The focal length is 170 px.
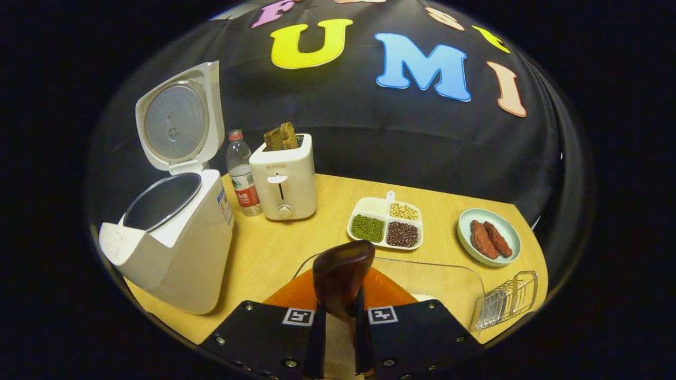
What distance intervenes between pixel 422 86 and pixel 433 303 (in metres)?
0.621

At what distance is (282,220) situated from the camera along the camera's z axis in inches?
14.46

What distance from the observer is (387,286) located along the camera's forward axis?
0.311 ft

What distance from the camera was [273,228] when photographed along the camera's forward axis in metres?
0.345

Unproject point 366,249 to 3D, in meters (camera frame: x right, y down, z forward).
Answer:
(0.013, 0.031, 0.077)

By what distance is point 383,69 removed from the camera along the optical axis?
402 millimetres

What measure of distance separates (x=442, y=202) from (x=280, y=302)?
0.481m

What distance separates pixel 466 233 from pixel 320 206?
0.360 m

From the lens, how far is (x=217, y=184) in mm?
226

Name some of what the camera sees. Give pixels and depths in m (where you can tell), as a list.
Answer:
- cooker (179,248)
- water bottle (242,174)
- dark wooden spoon (343,269): 0.070 m
- wooden table (269,248): 0.295 m
- glass rice container (449,279)
- clear chopstick holder (507,302)

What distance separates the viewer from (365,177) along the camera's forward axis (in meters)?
0.631

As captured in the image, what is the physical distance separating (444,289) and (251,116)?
0.844 m

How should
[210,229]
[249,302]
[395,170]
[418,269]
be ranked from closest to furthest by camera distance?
[249,302] → [210,229] → [418,269] → [395,170]

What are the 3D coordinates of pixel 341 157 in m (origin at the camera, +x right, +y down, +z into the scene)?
(0.008, -0.151, 0.606)

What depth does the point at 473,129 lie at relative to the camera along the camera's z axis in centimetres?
41.7

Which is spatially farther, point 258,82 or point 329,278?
point 258,82

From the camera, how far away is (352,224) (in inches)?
13.69

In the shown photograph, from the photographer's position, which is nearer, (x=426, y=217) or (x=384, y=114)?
(x=426, y=217)
